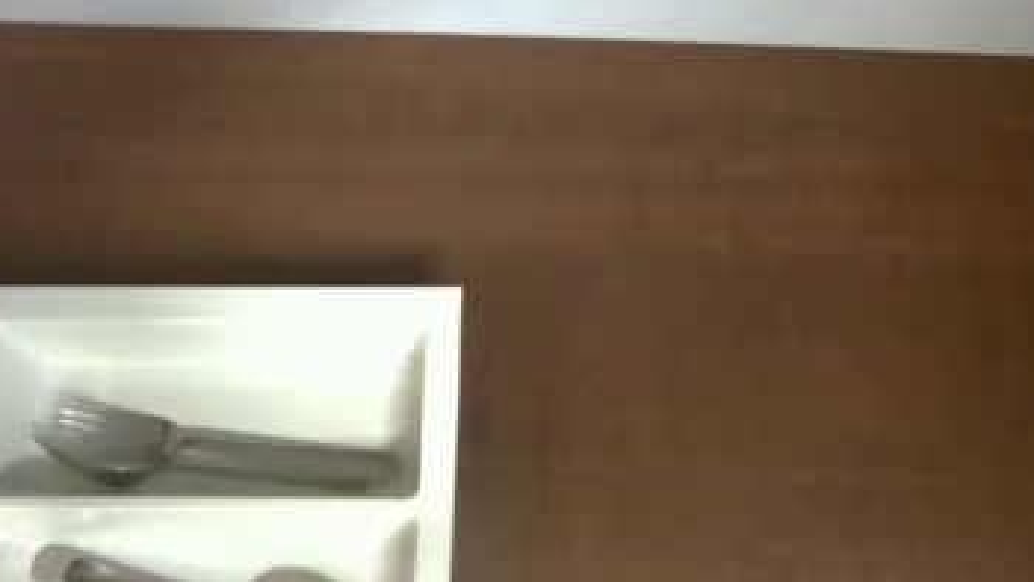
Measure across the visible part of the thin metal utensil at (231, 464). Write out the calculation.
True span ≈ 19.2 cm
Opposite edges: (34, 429), (371, 490)
Span in the image = √((371 - 34)² + (490 - 429)²) = 342 px
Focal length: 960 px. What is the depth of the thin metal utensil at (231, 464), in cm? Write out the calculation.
Depth = focal length × true span / span in the image = 960 × 19.2 / 342 = 53.9 cm
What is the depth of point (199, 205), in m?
0.600
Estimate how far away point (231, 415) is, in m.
0.547
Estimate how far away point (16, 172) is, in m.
0.608
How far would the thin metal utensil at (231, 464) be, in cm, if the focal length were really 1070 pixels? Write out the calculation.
Depth = focal length × true span / span in the image = 1070 × 19.2 / 342 = 60.1 cm
